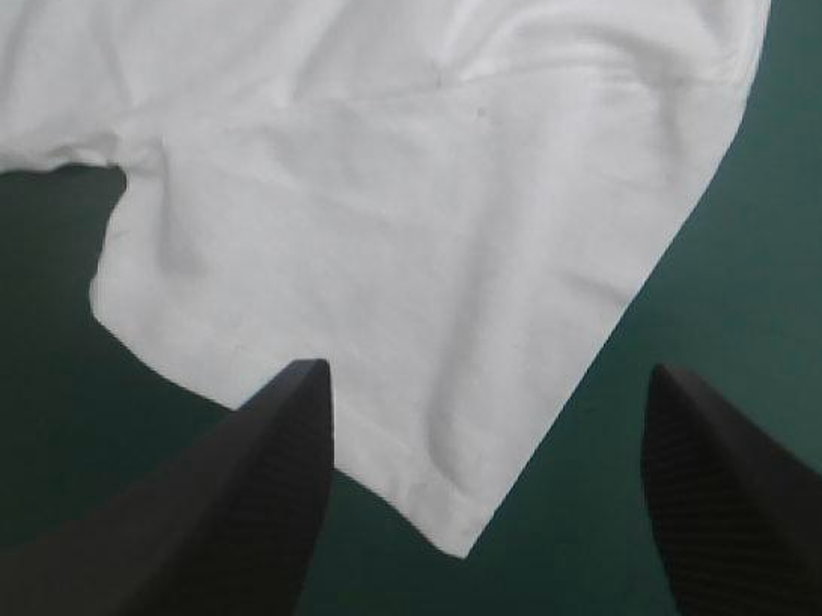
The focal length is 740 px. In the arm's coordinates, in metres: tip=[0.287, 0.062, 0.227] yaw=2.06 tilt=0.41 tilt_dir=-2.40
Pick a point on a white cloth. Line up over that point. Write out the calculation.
White cloth: pixel (416, 127)
Spot straight below the gripper: (524, 325)
Offset right in the image ≈ -0.042 m
Offset up in the image ≈ 0.071 m
Image right, in the arm's axes = (cos(yaw), sin(yaw)) = (cos(2.06), sin(2.06)) = (-0.470, 0.883)
Image up, in the arm's axes = (-sin(yaw), cos(yaw)) = (-0.883, -0.470)
Move = offset right × image right + offset up × image up = -0.042 × (-0.470, 0.883) + 0.071 × (-0.883, -0.470) = (-0.043, -0.070) m
Goal = tip + move = (0.287, 0.062) + (-0.043, -0.070) = (0.244, -0.008) m
Distance to move = √((-0.043)² + (-0.070)²) = 0.082 m
Lined up to begin with (within 0.02 m)? 0.082 ≥ 0.02, so no
